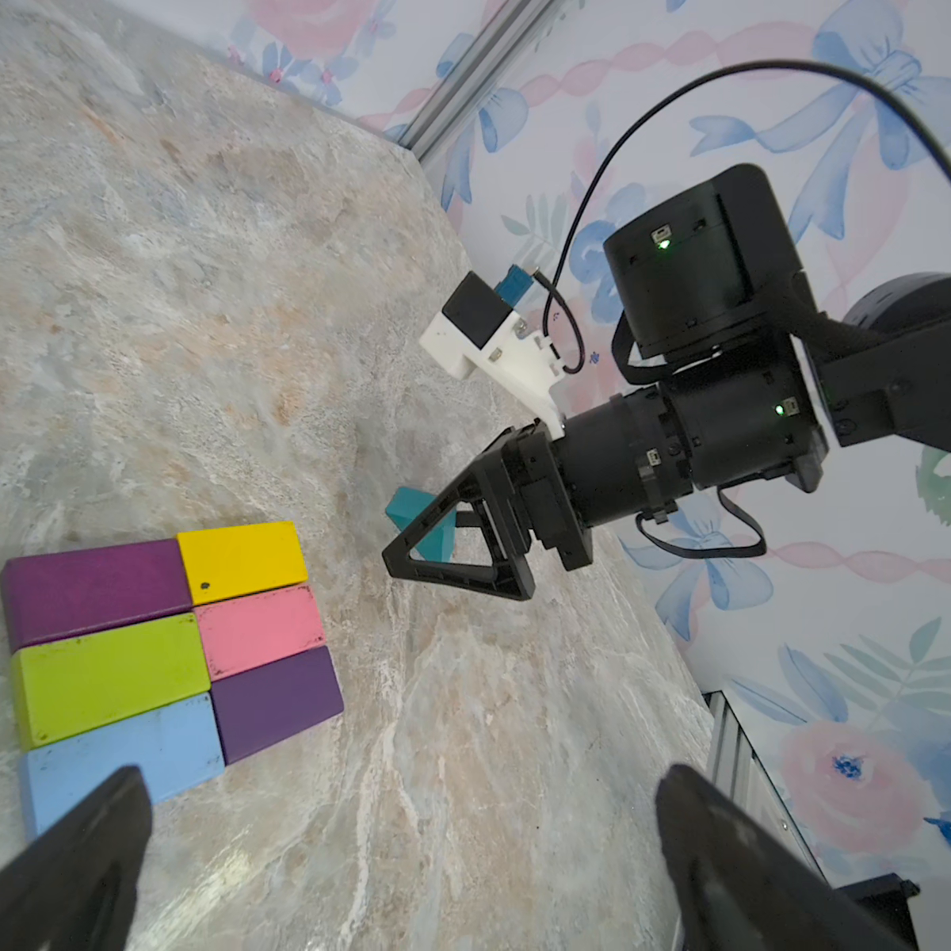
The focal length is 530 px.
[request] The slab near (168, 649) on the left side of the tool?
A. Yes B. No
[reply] A. Yes
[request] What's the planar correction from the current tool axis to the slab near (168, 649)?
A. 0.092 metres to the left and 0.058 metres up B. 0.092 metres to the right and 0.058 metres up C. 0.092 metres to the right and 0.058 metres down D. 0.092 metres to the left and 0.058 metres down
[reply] D. 0.092 metres to the left and 0.058 metres down
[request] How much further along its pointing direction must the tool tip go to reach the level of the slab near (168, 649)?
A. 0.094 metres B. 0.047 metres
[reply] A. 0.094 metres
